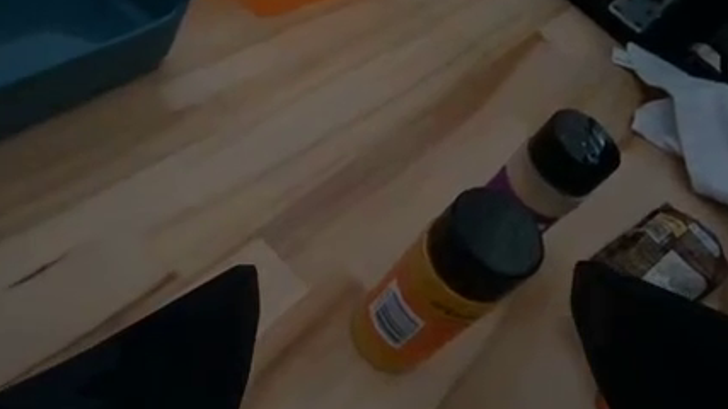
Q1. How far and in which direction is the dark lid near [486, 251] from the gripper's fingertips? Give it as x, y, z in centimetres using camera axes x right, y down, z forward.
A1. [3.9, 0.6, 11.6]

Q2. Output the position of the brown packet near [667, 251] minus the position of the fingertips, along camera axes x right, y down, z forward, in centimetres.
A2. [23.1, 2.9, 33.1]

